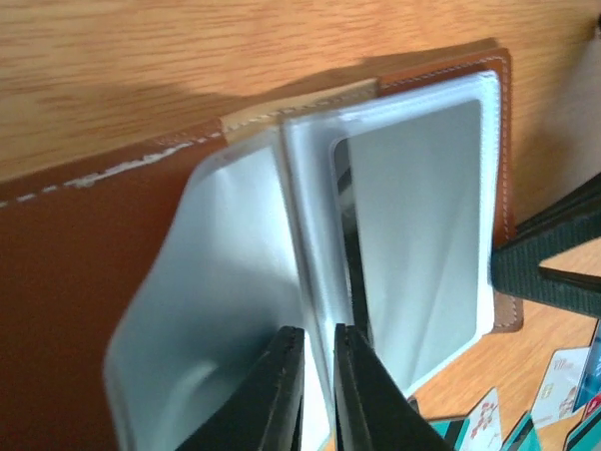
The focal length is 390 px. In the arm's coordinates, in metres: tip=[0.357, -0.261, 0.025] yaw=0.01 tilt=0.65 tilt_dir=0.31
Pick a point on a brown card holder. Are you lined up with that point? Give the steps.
Brown card holder: pixel (85, 222)
Going straight down, the gripper lands at: (299, 330)
Offset right in the picture ~ -0.044 m
Offset up in the picture ~ 0.035 m
Picture right, in the arm's axes = (cos(yaw), sin(yaw)) = (cos(0.01), sin(0.01)) = (1.000, 0.010)
Picture up, in the arm's axes = (-sin(yaw), cos(yaw)) = (-0.010, 1.000)
Move = offset right * picture right + offset up * picture up = -0.044 * (1.000, 0.010) + 0.035 * (-0.010, 1.000) = (-0.044, 0.035) m
New position = tip + move = (0.357, -0.261) + (-0.044, 0.035) = (0.313, -0.226) m
Distance to move = sqrt((-0.044)**2 + 0.035**2) = 0.056 m
Lined up (within 0.02 m)? 0.056 >= 0.02, so no
